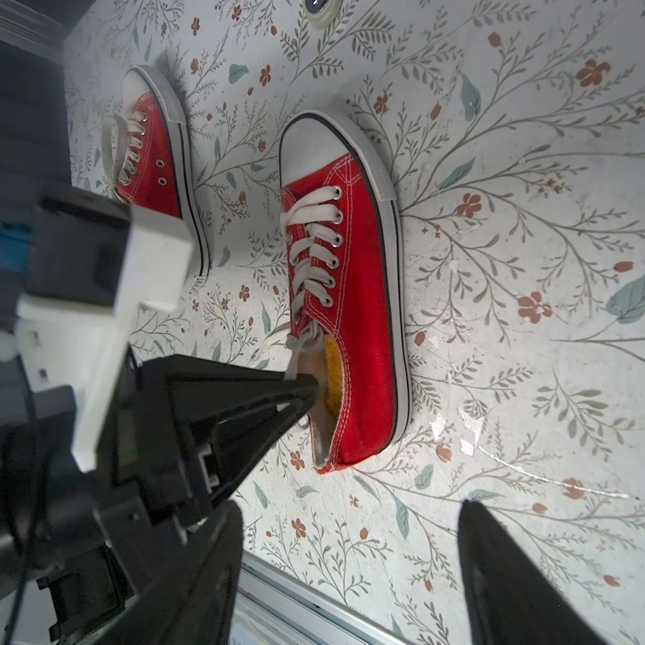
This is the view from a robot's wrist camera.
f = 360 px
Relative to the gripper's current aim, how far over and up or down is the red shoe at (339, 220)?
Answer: The move is 1.3 cm left and 2.9 cm up.
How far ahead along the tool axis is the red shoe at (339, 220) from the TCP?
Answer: About 19.7 cm along the axis.
